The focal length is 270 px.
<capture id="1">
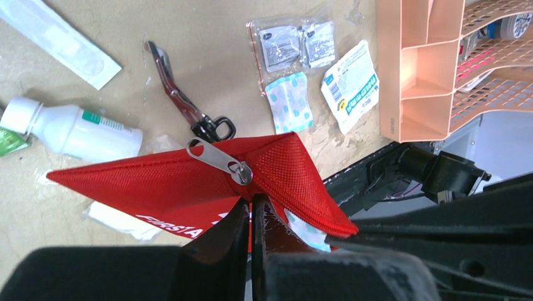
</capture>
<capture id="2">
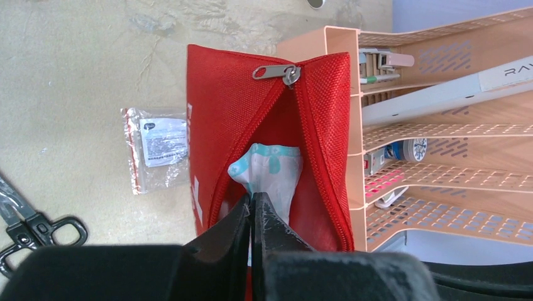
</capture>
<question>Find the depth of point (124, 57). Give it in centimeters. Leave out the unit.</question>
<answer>26.4</answer>
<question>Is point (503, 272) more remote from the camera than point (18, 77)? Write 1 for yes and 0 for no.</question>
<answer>0</answer>
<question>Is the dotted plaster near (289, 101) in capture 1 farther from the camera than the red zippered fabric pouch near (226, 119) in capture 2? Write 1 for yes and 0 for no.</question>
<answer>1</answer>
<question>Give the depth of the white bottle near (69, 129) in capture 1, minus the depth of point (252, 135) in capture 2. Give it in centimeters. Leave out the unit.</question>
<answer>8.4</answer>
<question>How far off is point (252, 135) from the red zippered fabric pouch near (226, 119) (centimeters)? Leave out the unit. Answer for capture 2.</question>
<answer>1.6</answer>
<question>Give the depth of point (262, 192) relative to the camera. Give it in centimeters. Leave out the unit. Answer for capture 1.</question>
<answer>13.6</answer>
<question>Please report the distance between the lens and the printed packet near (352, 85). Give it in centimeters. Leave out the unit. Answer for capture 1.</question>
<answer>40.0</answer>
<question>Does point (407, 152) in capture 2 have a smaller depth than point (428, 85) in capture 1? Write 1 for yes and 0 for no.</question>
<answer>0</answer>
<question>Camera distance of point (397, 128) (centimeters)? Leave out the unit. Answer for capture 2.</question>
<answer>47.3</answer>
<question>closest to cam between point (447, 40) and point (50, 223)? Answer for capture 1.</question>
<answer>point (50, 223)</answer>
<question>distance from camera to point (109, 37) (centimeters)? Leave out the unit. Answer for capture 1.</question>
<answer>25.0</answer>
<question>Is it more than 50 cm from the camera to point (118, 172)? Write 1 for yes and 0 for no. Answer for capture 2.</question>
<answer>0</answer>
